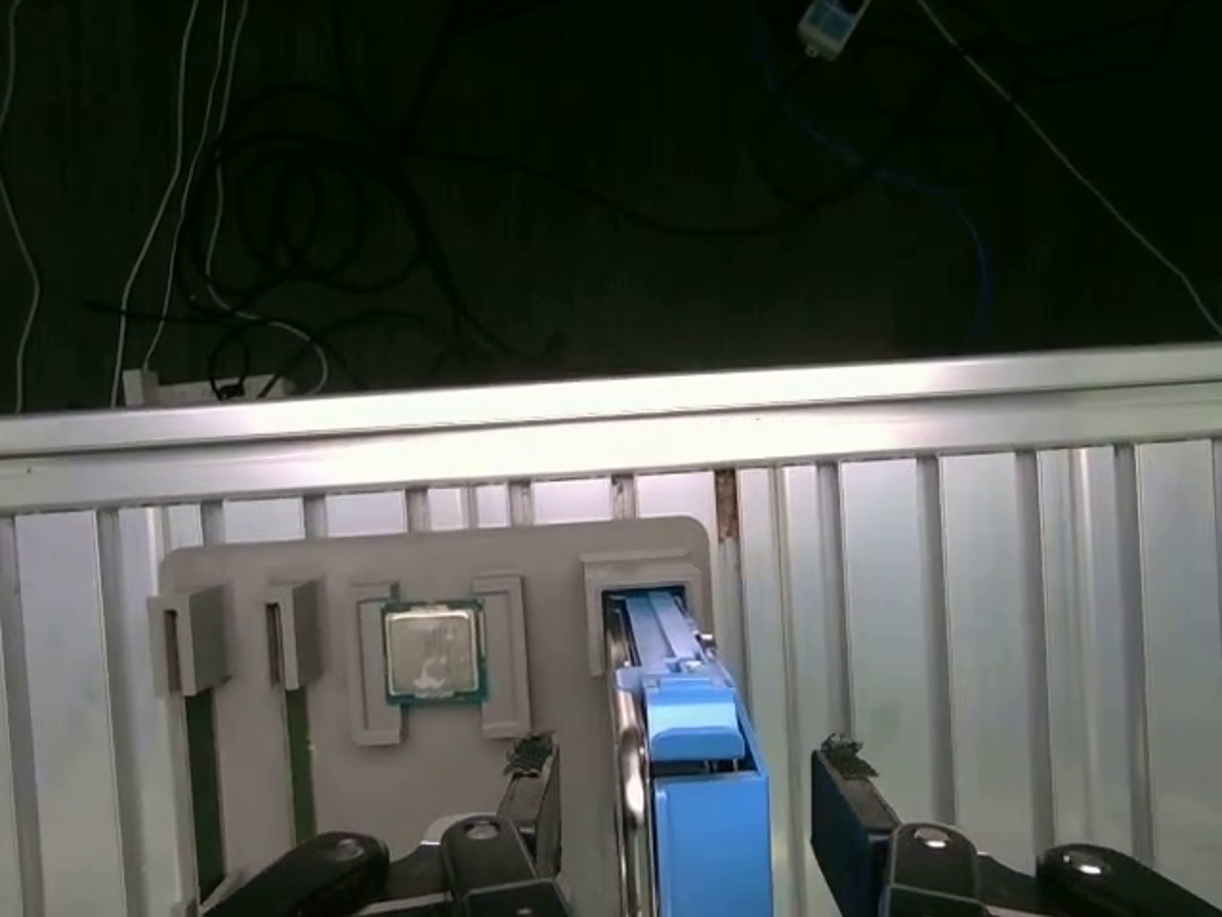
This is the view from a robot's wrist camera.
Edge to edge, the processor chip at pixel <434, 654> spans 3.4 cm.
The straight-line distance between the grey plastic holder tray at pixel <291, 612> and the processor chip at pixel <434, 654> is 5.1 cm.
